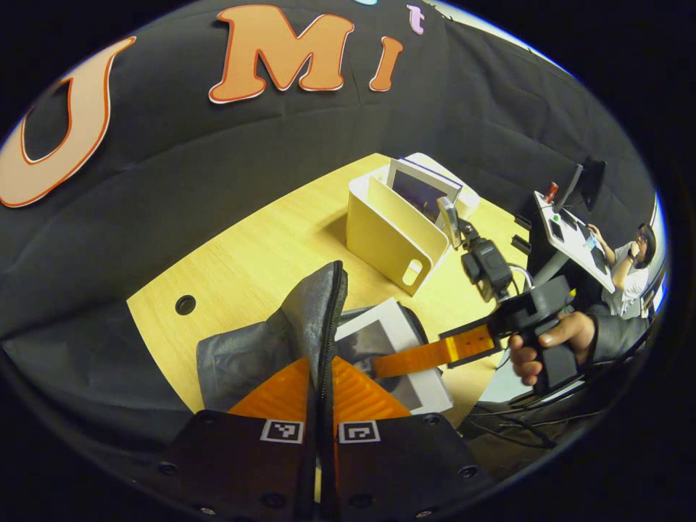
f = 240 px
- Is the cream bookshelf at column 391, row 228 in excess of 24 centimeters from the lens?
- yes
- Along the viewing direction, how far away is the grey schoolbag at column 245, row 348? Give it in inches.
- I'd estimate 14.2 inches.
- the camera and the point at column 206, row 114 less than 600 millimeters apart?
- yes
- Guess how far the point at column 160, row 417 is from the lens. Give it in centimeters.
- That's 30.3 centimeters.
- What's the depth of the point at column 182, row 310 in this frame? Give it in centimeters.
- About 43.3 centimeters from the camera.
